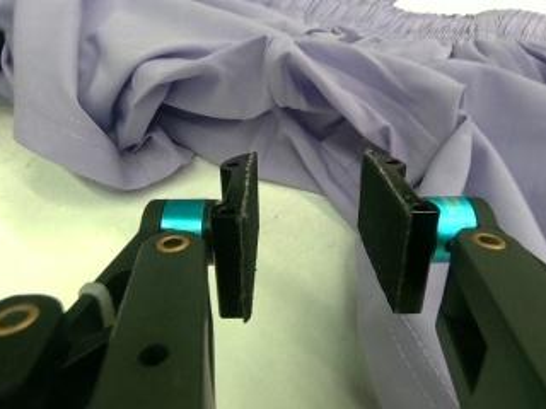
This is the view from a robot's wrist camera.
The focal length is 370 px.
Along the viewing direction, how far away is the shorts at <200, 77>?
approx. 168mm

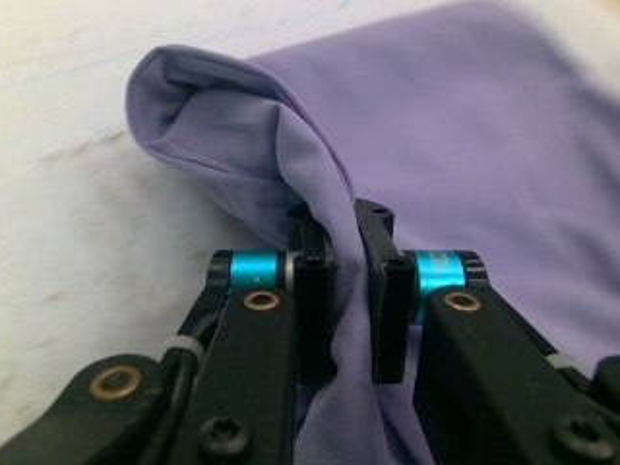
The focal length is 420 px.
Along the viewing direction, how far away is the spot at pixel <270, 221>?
approx. 113mm

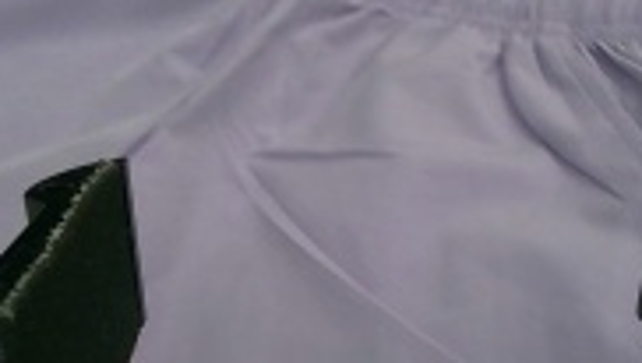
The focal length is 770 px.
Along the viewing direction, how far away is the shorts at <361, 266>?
approx. 210mm

